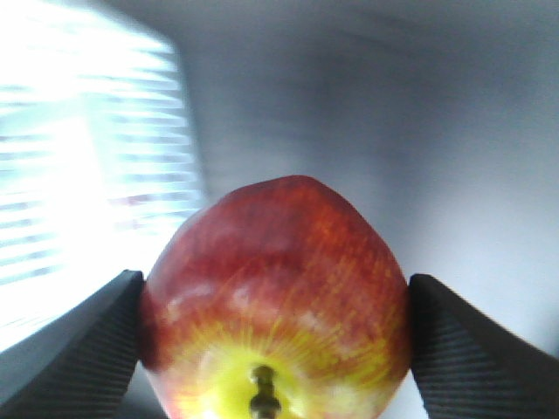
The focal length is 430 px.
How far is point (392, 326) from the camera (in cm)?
10.6
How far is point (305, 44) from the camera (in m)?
0.291
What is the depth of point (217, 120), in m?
0.312
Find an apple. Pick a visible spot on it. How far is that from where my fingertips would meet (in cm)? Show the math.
Where the fingertips would meet: pixel (285, 303), depth: about 12.0 cm
Apple: pixel (274, 303), depth: about 8.4 cm
Ahead = object depth - fingertip depth = 8.4 - 12.0 = -3.6 cm
Right of the fingertips: about -0.2 cm
Down from the fingertips: about -0.9 cm
Distance = sqrt(ahead^2 + right^2 + down^2) = sqrt((-3.6)^2 + (-0.2)^2 + (-0.9)^2) = 3.7 cm
